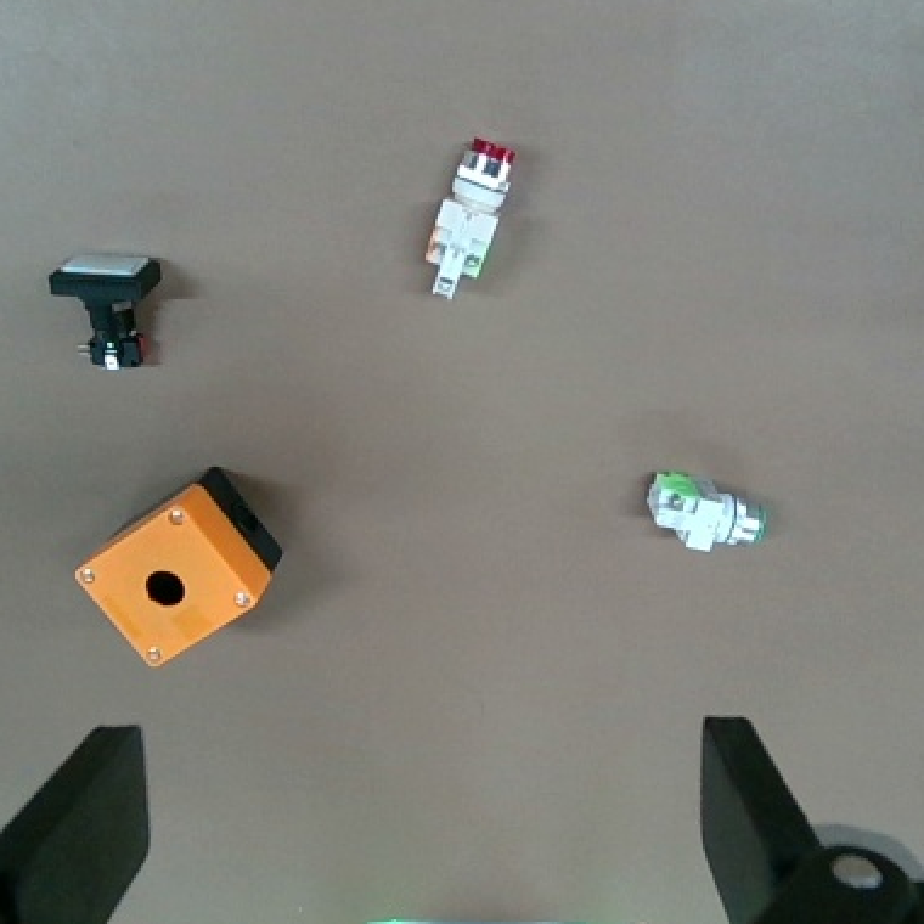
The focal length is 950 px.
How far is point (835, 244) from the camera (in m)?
0.515
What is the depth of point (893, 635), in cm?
58.0
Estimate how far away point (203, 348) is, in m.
0.545
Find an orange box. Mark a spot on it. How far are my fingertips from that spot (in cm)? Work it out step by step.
Where the fingertips would meet: at (429, 743), depth ~ 16.4 cm
Orange box: at (176, 570), depth ~ 51.3 cm
Forward = object depth - fingertip depth = 51.3 - 16.4 = 34.9 cm
Right of the fingertips ~ -16.0 cm
Down from the fingertips ~ 3.8 cm
Straight-line distance = sqrt(forward**2 + right**2 + down**2) = sqrt(34.9**2 + (-16.0)**2 + 3.8**2) = 38.6 cm
